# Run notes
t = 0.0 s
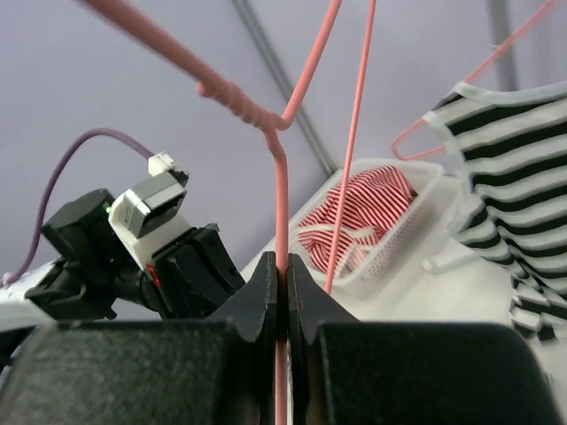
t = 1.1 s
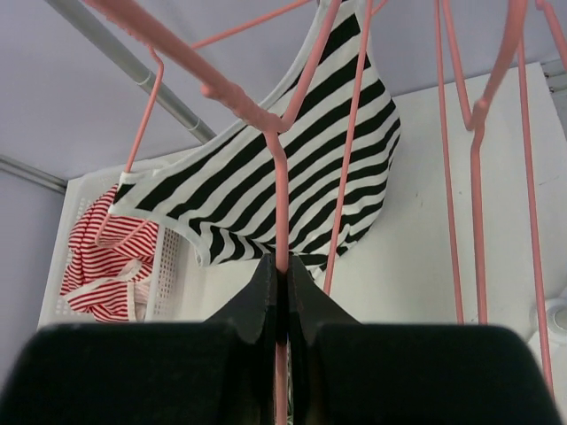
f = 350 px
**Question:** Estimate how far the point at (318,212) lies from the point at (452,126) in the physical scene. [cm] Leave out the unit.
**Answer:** 29.3

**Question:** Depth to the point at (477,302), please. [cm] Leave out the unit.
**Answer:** 49.9

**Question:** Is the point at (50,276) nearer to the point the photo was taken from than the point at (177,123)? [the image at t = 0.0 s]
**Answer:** Yes.

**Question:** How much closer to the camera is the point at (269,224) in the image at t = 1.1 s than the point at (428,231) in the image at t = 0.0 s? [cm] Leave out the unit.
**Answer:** 26.5

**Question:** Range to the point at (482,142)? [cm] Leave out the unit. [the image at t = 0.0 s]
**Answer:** 37.8

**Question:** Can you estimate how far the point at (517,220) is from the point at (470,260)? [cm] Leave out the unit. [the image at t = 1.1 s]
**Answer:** 9.2

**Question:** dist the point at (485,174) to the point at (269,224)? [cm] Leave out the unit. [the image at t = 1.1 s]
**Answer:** 36.0

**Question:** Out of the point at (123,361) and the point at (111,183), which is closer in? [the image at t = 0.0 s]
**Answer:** point at (123,361)

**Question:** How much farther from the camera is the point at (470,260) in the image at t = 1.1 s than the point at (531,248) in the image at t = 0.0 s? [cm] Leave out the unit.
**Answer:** 9.3

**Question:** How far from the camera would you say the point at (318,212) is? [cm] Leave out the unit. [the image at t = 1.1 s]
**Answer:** 51.4

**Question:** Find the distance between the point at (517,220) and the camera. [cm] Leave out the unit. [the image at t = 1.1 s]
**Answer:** 51.4

